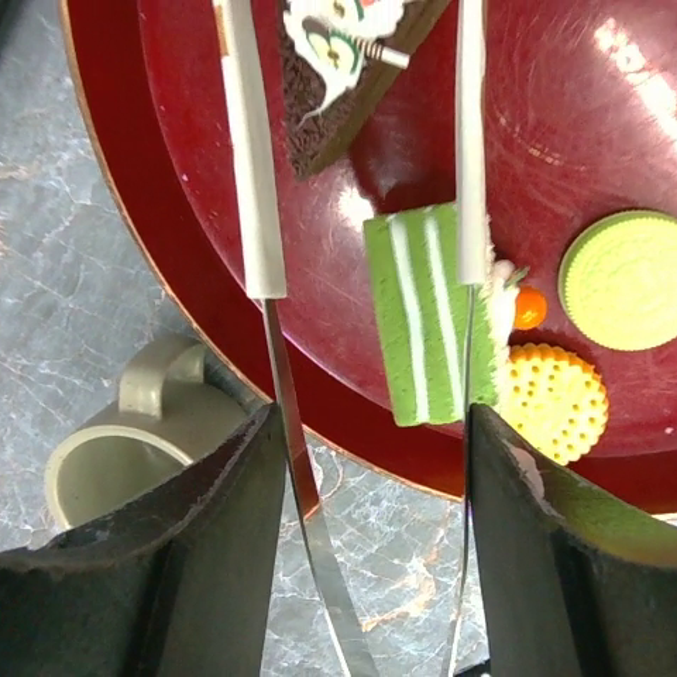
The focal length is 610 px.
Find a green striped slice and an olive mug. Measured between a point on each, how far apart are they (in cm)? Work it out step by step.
Green striped slice: at (418, 318), depth ≈ 17.9 cm
Olive mug: at (114, 466), depth ≈ 23.4 cm
Difference across the image ≈ 12.6 cm
Depth difference = 23.4 - 17.9 = 5.5 cm
Distance = √(difference across the image² + depth difference²) = √(12.6² + 5.5²) = 13.7 cm
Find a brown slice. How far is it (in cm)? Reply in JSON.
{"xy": [333, 92], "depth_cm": 14.3}
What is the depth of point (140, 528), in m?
0.076
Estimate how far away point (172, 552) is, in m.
0.066
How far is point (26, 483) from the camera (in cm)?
28.4
